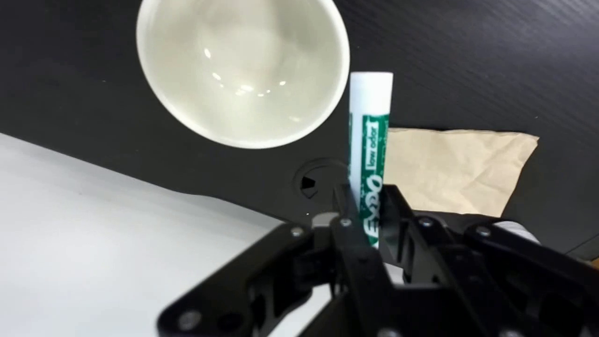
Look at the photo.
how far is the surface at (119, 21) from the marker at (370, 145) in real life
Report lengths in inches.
8
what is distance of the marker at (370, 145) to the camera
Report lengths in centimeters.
15
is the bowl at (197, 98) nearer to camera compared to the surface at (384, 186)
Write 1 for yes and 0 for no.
0
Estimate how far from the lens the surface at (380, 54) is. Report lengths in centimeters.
27
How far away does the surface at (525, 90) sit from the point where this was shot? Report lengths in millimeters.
294
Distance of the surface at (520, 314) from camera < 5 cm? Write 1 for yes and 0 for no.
0
